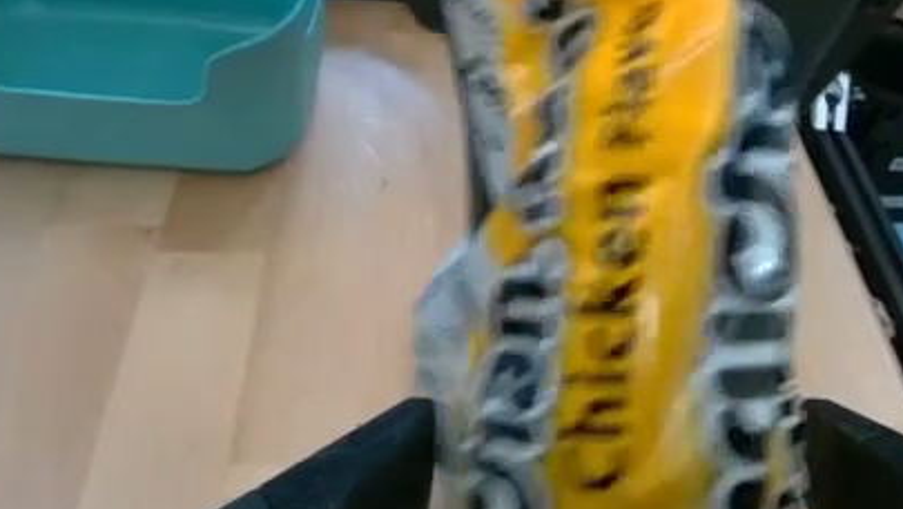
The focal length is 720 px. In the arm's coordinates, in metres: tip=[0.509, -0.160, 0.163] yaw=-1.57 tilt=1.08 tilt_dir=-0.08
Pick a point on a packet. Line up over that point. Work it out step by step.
Packet: pixel (612, 300)
Where the gripper would land: (612, 426)
Offset right in the image ≈ -0.009 m
Offset up in the image ≈ -0.007 m, after correcting for the viewing angle (in raw pixels, the point is above the landing spot)
Image right, in the arm's axes = (cos(yaw), sin(yaw)) = (cos(-1.57), sin(-1.57)) = (0.001, -1.000)
Image up, in the arm's axes = (-sin(yaw), cos(yaw)) = (1.000, 0.001)
Move = offset right × image right + offset up × image up = -0.009 × (0.001, -1.000) + (-0.007) × (1.000, 0.001) = (-0.007, 0.009) m
New position = tip + move = (0.509, -0.160) + (-0.007, 0.009) = (0.502, -0.151) m
Length of the move = √((-0.007)² + 0.009²) = 0.011 m
Lined up already (within 0.02 m)? 0.011 < 0.02, so yes
